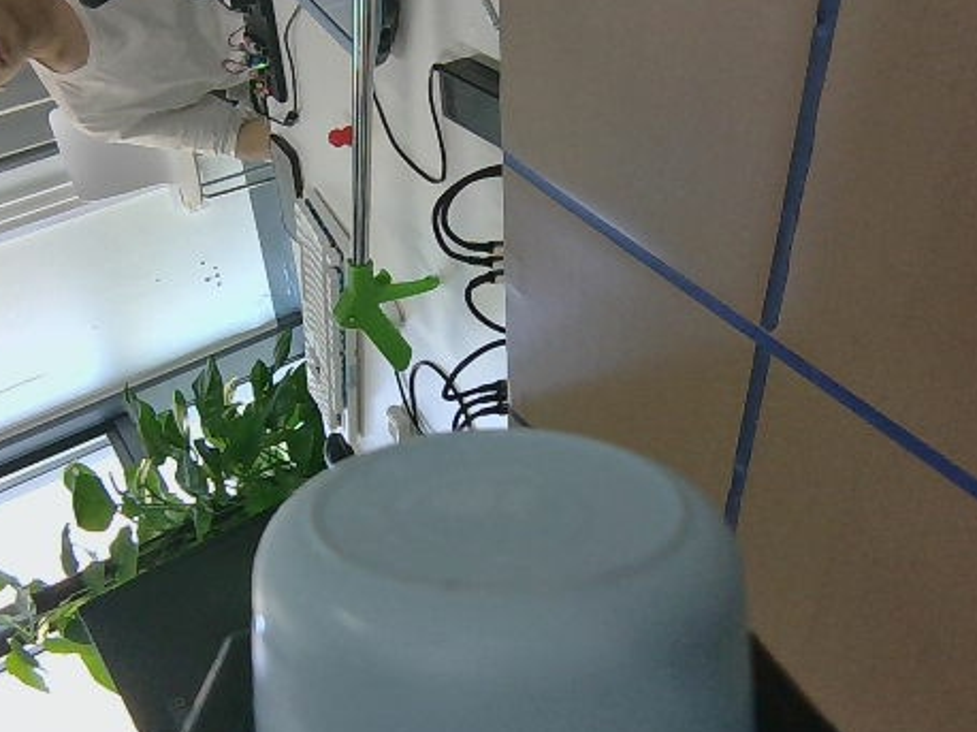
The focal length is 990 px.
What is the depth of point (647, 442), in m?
0.66
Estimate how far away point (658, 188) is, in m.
0.54
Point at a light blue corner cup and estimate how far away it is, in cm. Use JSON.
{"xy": [500, 643], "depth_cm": 9.3}
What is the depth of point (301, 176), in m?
1.31
